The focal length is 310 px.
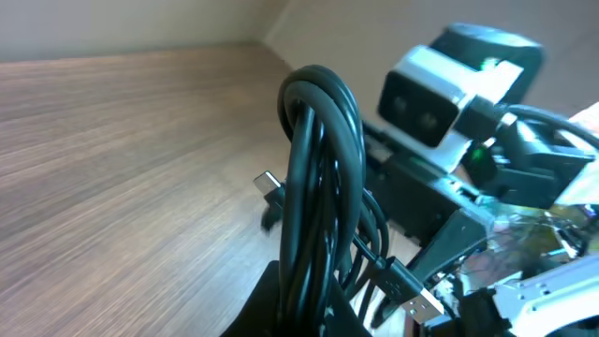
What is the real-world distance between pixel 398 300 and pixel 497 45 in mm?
171

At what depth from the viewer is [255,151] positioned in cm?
59.7

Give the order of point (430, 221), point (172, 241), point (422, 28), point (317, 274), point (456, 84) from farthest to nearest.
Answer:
1. point (422, 28)
2. point (172, 241)
3. point (430, 221)
4. point (456, 84)
5. point (317, 274)

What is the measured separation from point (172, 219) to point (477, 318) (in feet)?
1.495

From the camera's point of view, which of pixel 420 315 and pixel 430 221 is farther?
pixel 430 221

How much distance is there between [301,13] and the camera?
3.033ft

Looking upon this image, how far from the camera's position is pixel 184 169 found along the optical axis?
465 mm

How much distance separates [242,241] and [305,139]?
0.394 m

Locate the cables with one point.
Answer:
(322, 187)

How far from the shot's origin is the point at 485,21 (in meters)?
0.751

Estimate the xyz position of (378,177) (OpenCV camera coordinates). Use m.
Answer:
(0.051, 0.005, 0.199)

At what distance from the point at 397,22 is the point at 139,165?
751mm

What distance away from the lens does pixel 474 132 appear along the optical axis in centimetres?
15.8

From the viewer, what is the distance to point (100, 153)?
1.311ft

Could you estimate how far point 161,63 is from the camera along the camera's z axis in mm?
597

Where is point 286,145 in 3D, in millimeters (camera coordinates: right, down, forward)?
(-29, -53, 676)

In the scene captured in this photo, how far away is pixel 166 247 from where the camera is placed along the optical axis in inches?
14.64

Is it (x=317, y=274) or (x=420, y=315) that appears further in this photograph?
(x=420, y=315)
